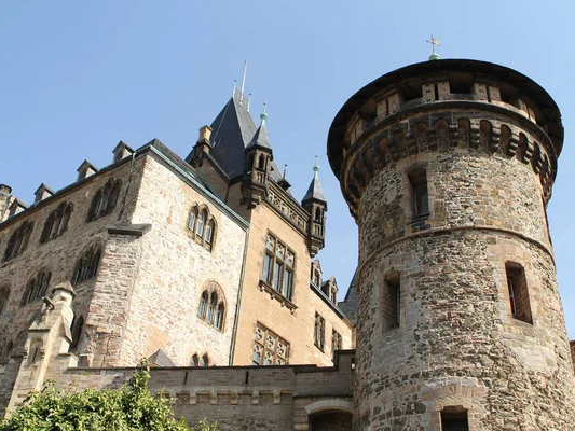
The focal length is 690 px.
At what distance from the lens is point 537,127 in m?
17.5

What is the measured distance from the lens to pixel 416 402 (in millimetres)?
13369

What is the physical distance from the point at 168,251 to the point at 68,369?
606 centimetres

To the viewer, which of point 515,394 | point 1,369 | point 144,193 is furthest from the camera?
point 144,193

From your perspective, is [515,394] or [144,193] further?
[144,193]

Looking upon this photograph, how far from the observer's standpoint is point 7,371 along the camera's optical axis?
20.6 metres

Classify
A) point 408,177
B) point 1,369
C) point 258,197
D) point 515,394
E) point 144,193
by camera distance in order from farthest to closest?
point 258,197
point 144,193
point 1,369
point 408,177
point 515,394

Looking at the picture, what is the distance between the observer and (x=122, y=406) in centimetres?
1454

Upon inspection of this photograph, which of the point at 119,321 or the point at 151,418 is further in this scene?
the point at 119,321

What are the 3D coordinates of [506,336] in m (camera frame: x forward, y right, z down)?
(13.77, 4.40, 2.44)

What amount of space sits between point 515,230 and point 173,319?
12697 mm

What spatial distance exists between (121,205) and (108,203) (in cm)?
122

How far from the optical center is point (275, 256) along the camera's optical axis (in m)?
30.0

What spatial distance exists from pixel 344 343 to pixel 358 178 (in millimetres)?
20469

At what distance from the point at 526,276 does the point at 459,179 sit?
274 centimetres

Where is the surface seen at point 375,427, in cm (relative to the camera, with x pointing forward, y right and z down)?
(1388, 179, 429)

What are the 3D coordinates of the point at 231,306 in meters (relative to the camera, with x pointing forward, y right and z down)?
(26.83, -2.19, 3.56)

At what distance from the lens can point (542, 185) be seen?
17.8 metres

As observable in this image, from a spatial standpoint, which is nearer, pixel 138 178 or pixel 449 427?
pixel 449 427

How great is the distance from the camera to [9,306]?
27.4m

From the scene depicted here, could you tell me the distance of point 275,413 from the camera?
1746 cm

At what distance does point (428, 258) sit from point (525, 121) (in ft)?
15.9

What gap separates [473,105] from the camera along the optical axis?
55.3 ft
